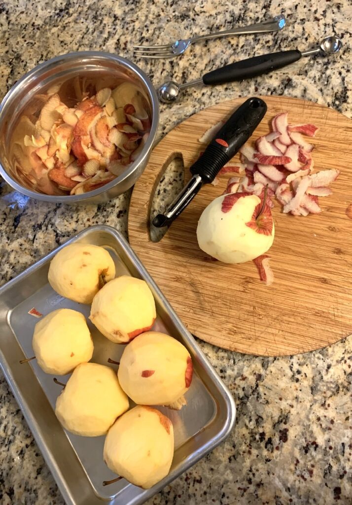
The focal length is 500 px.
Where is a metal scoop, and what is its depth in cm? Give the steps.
Location: (248, 68)
Edge pixels: (159, 94), (340, 41)
Span in pixels = √((340 - 159)² + (94 - 41)²) = 189 px
Real span ≈ 22.2 cm
Distance from the camera = focal length · real span / span in pixels = 500 · 22.2 / 189 = 58.7 cm
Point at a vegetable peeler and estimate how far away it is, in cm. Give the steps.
Location: (216, 155)
Edge pixels: (158, 227), (262, 100)
Span in pixels = √((262 - 158)² + (227 - 100)²) = 164 px
Real span ≈ 17.7 cm
Distance from the camera = focal length · real span / span in pixels = 500 · 17.7 / 164 = 54.0 cm
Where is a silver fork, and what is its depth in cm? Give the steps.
Location: (186, 42)
Edge pixels: (136, 54), (285, 21)
Span in pixels = √((285 - 136)² + (54 - 21)²) = 153 px
Real span ≈ 19.0 cm
Distance from the camera = focal length · real span / span in pixels = 500 · 19.0 / 153 = 62.1 cm
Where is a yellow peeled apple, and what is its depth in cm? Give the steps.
Location: (141, 446)
Edge pixels: (136, 485), (146, 406)
Span in pixels = √((146 - 136)² + (485 - 406)²) = 80 px
Real span ≈ 6.9 cm
Distance from the camera = focal length · real span / span in pixels = 500 · 6.9 / 80 = 43.1 cm
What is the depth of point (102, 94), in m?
0.568
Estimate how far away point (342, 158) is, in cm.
54.7
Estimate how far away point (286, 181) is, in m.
0.551
